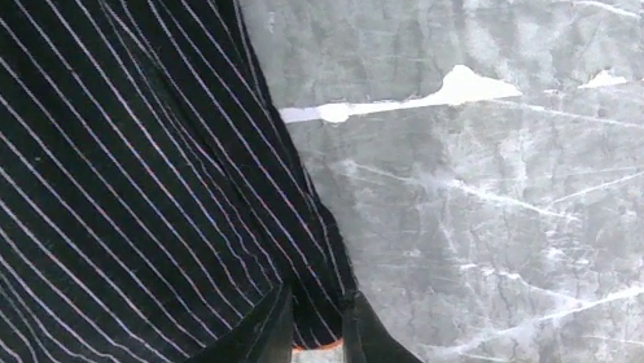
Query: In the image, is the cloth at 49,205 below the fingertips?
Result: No.
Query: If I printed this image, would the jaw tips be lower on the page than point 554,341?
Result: No.
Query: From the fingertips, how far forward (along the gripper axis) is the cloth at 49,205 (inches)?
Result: 0.9 in.
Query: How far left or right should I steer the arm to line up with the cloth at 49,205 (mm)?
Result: Left by 74 mm.
